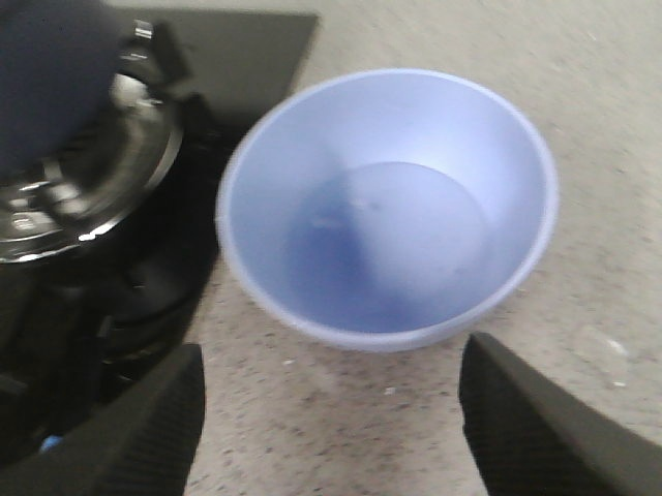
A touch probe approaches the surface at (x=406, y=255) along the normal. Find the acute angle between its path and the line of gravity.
4°
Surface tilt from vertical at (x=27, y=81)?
1°
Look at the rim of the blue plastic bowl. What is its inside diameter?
139 millimeters
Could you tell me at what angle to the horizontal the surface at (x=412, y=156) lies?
69°
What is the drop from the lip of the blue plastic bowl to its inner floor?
65 millimeters
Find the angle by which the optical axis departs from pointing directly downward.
31°
